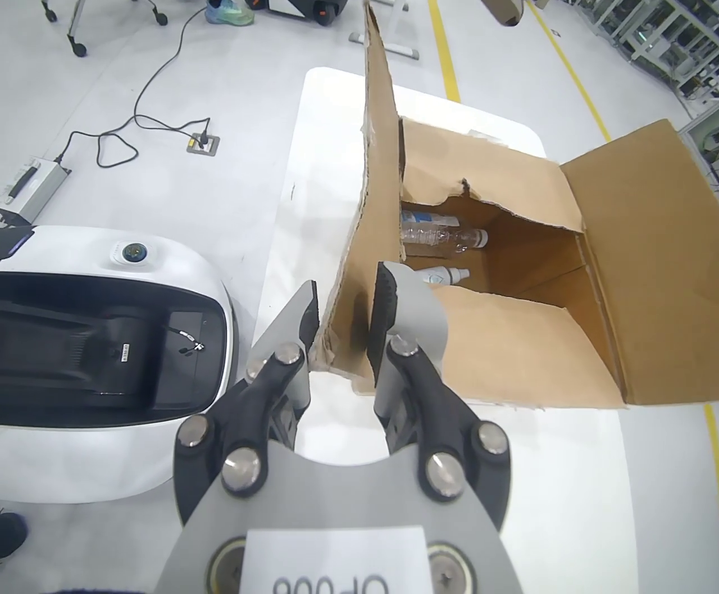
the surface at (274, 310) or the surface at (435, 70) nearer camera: The surface at (274, 310)
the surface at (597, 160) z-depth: 29.1 cm
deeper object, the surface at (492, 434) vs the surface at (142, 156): The surface at (142, 156)
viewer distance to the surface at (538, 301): 32.6 cm
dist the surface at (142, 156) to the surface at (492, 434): 145.4 cm
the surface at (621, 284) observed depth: 25.0 cm
